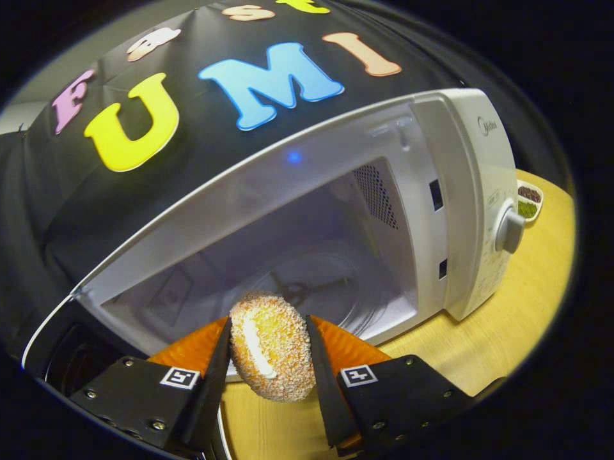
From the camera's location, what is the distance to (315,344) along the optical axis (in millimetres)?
99

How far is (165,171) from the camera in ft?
1.385

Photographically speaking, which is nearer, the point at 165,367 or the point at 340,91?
the point at 165,367

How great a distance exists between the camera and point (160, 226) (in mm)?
85

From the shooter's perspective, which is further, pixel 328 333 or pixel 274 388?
pixel 328 333

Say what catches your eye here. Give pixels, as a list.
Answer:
- turntable (318, 287)
- open microwave (305, 211)
- bench (522, 287)

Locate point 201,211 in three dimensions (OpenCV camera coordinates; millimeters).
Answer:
(-50, -10, 87)

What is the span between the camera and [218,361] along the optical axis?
2.91 inches

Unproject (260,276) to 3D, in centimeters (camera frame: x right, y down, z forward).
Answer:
(-7.4, 8.8, 32.0)

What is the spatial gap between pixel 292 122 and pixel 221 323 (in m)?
0.508

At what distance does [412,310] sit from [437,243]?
0.332 feet

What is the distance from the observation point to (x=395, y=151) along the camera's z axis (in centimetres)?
9.3

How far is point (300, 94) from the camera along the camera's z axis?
431mm

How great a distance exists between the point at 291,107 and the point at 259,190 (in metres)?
0.485

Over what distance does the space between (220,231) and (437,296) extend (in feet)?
0.687

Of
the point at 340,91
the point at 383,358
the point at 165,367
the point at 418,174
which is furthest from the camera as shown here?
the point at 340,91

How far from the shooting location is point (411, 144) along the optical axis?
0.092 m

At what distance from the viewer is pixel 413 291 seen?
0.558ft
